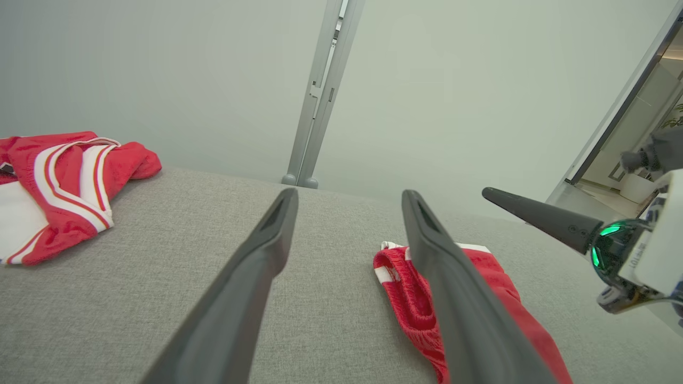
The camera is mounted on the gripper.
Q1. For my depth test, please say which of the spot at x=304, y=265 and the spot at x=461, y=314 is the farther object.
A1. The spot at x=304, y=265 is farther.

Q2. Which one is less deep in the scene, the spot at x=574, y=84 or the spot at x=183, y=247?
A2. The spot at x=183, y=247 is closer to the camera.

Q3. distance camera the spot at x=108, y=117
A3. About 23.1 in from the camera.

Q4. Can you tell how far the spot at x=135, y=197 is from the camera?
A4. 11.6 in, roughly.

